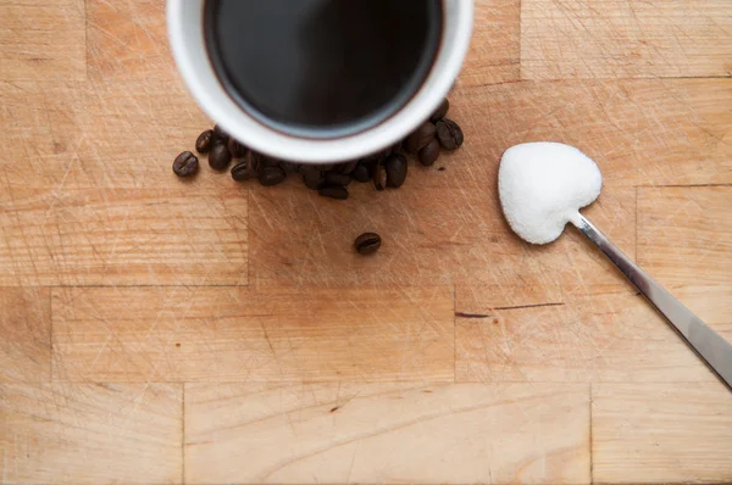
How far is the spoon handle at (x=667, y=306) from where the picture was taken?
Close to 16 inches.
